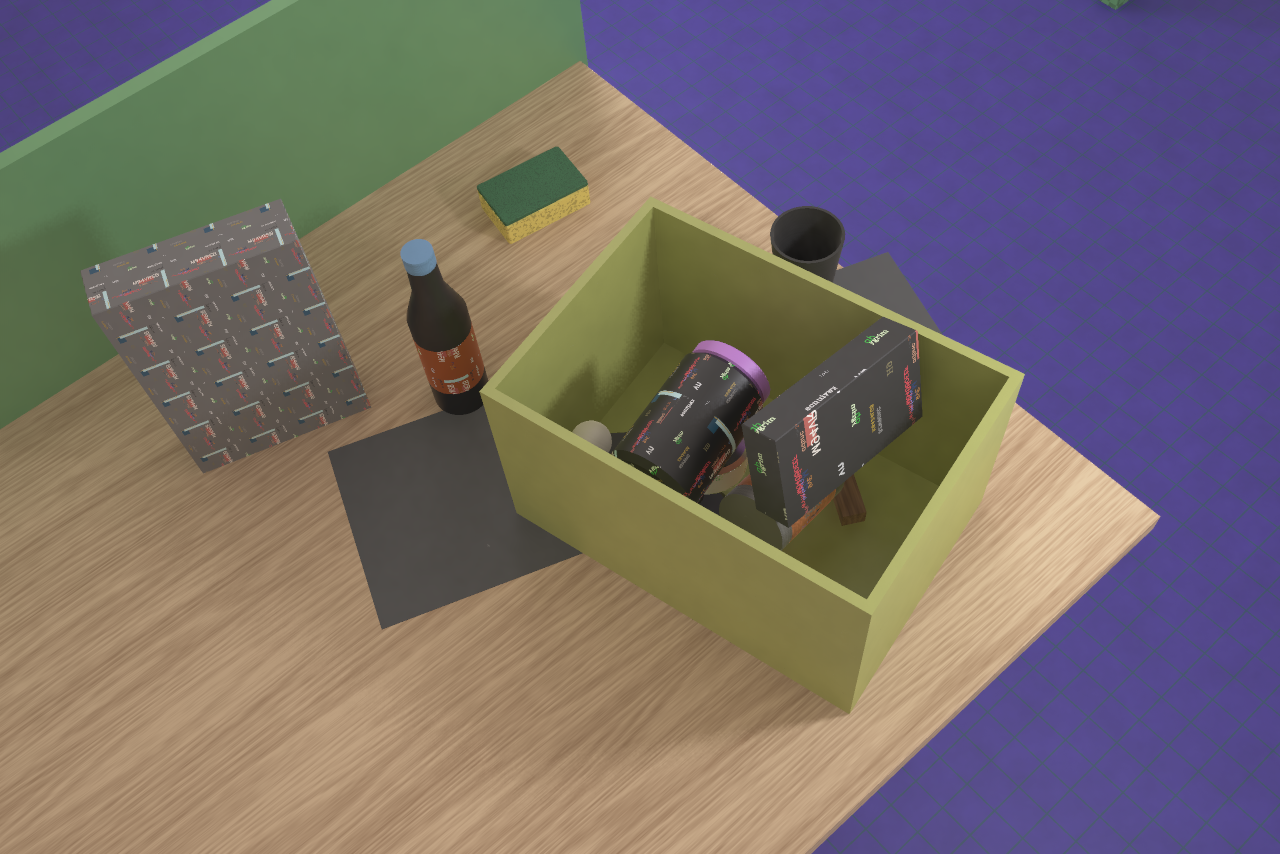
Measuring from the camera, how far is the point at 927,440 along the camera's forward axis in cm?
121.3

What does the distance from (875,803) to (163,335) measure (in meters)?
1.105

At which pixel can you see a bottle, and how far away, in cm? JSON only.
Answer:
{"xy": [442, 333], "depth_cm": 122.8}

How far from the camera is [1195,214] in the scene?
221.5 cm

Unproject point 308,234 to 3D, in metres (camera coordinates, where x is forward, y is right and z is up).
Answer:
(1.495, -0.388, 0.225)

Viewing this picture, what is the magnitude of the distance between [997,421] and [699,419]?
248 mm

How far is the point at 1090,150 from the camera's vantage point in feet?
7.573

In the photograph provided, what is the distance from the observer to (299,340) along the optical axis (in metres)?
1.230

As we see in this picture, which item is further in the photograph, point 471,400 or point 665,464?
point 471,400

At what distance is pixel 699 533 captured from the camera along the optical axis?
1041 millimetres

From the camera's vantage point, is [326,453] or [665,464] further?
[326,453]

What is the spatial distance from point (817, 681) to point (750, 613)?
3.68 inches

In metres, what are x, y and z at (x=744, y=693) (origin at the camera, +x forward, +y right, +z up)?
(1.165, 0.095, -0.243)

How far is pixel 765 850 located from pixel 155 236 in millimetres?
876

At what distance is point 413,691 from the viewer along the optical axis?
3.893 feet

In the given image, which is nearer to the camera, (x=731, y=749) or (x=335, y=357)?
(x=731, y=749)

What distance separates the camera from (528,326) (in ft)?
4.604

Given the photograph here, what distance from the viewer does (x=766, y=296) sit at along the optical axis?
119.2 cm

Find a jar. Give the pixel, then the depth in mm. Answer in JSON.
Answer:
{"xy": [696, 419], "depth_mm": 1095}
